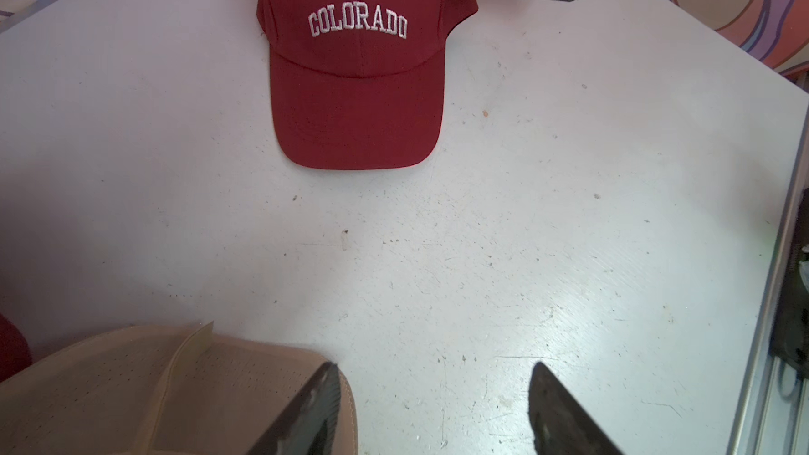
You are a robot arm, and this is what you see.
Would pushing the cap at pixel [363, 3] toward the strap at pixel [169, 375] send it rightward in this image? -> no
A crop window is centered on the cap at pixel [363, 3]. To re-center it on the strap at pixel [169, 375], which way should it slide, right or left? -> left
Which of the strap at pixel [169, 375] or the cap at pixel [363, 3] leaves more empty space between itself and the bottom of the image? -> the cap
With y growing downward, would a filter keeping objects whose y is greater than the y of the strap at pixel [169, 375] keep the cap at pixel [363, 3]? -> no
